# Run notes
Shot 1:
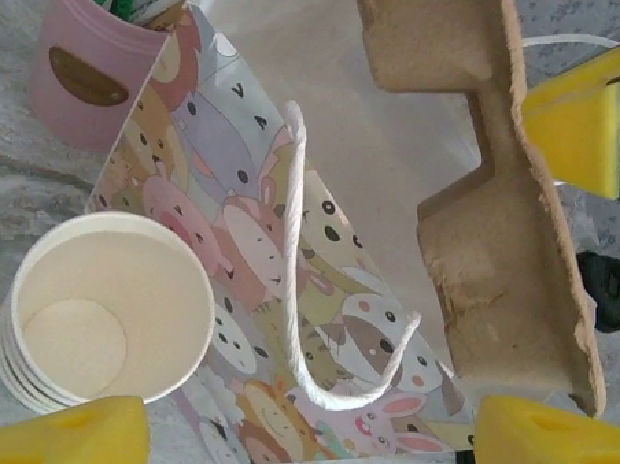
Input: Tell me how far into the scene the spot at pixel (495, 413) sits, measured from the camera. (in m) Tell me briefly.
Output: The camera is 0.085 m from the spot at pixel (495, 413).
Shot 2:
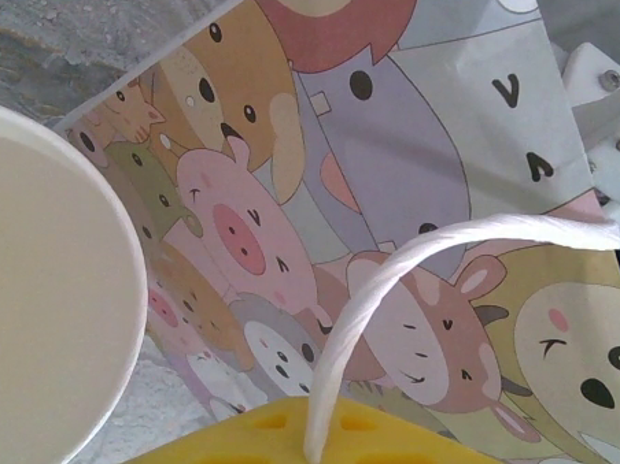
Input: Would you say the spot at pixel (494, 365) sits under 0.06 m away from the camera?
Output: no
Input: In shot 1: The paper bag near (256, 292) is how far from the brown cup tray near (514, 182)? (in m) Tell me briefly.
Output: Just about 0.142 m.
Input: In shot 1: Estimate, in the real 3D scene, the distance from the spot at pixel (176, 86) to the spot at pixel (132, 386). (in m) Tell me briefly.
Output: Best guess: 0.166 m.
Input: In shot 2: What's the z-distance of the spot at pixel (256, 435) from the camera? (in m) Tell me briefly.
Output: Depth: 0.074 m.
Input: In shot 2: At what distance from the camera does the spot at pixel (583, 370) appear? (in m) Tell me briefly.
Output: About 0.117 m.
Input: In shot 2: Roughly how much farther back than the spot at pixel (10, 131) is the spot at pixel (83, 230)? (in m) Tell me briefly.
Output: 0.022 m farther.
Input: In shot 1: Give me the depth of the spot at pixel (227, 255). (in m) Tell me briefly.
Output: Estimated at 0.266 m.
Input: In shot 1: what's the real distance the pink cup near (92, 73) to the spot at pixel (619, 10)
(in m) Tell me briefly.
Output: About 0.851 m.
